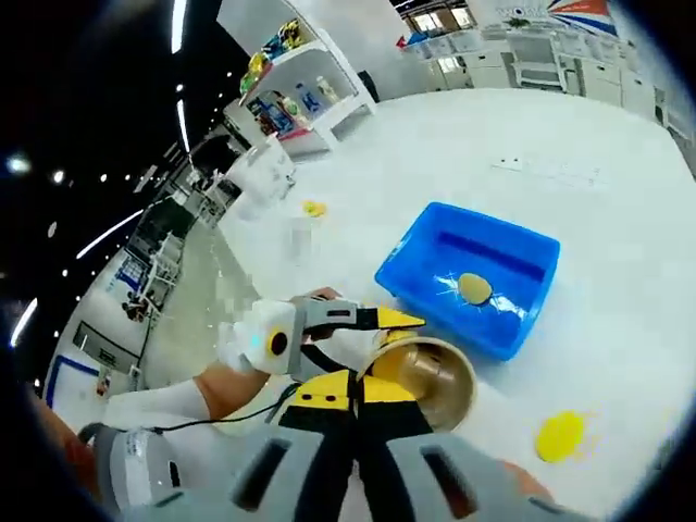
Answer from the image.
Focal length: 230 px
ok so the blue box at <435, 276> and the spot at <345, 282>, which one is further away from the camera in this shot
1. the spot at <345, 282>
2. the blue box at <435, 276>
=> 1
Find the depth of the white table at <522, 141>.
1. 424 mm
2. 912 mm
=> 1
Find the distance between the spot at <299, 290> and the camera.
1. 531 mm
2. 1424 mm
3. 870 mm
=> 1
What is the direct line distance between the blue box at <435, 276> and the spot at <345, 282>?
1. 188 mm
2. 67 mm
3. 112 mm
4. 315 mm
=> 1
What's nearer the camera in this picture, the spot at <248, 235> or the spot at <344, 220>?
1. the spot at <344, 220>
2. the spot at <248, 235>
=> 1
